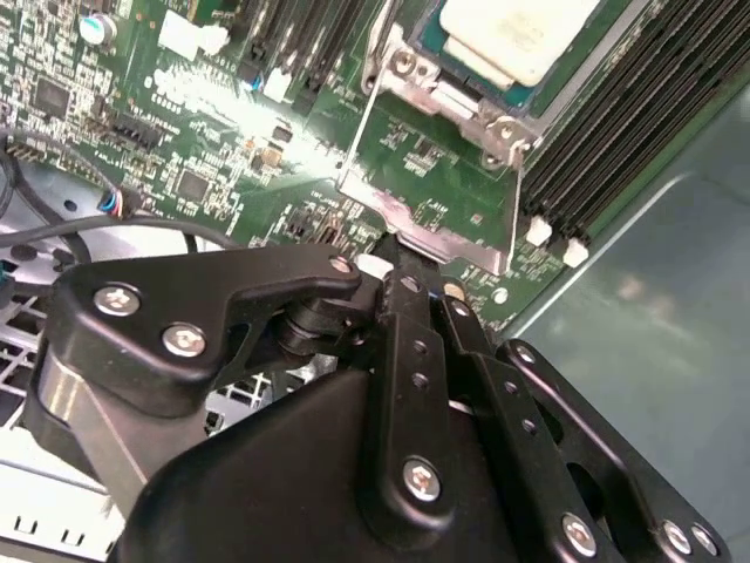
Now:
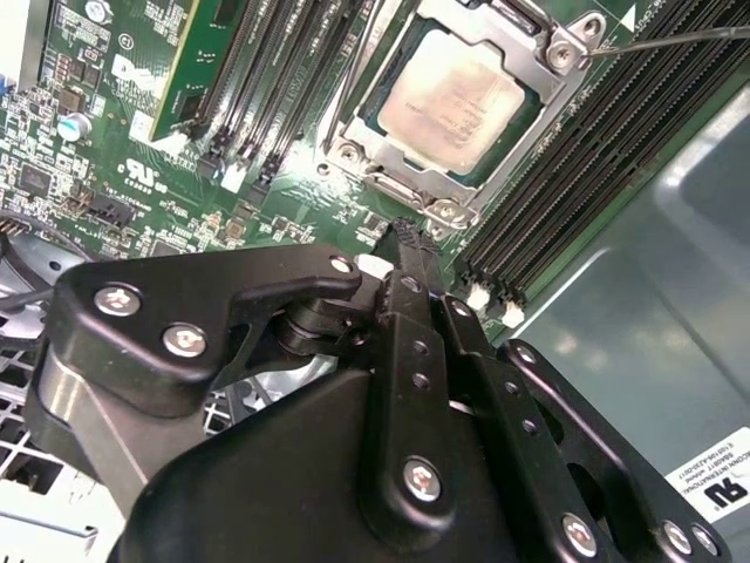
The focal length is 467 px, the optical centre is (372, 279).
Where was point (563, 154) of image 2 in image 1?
[640, 64]
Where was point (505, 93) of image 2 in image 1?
out of view
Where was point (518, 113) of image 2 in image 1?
[594, 14]
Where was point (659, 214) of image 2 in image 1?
[748, 130]
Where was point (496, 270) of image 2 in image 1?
[558, 201]
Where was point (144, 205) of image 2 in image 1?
[172, 127]
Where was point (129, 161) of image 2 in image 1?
[157, 73]
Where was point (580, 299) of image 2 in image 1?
[651, 233]
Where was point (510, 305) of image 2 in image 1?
[572, 241]
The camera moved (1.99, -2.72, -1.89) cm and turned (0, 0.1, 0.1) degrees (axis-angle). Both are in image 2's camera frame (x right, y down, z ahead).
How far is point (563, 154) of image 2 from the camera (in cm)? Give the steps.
Same point in image 1: (640, 64)
Lens distortion: small
Without the rotation = (640, 64) rotated by (0, -0.1, -0.1) degrees = (639, 64)
Disparity in y = 64 - 154 = -90 px
Pixels from centre = 64 - 279 = -215 px
Depth = (focal length * move down - pixels from centre * move ahead) / disparity = (467 * (-2.72) - (-215) * (-1.89)) / (-90) = (-1270.24 - 406.35) / (-90) = -1676.59 / (-90) = 18.6 cm
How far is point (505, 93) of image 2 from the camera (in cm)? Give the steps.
Same point in image 1: out of view, so can't triangulate
Depth by eye ~ 16.5 cm
